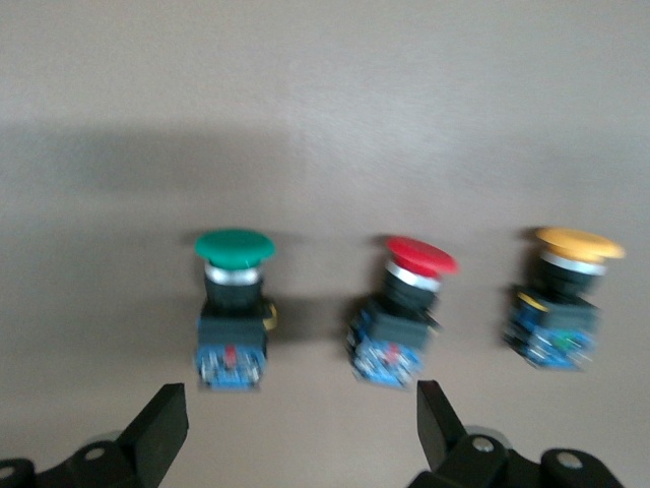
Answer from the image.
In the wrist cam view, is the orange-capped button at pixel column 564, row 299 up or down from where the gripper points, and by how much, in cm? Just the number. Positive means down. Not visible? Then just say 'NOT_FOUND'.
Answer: -2.2
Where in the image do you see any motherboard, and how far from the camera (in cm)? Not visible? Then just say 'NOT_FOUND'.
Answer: NOT_FOUND
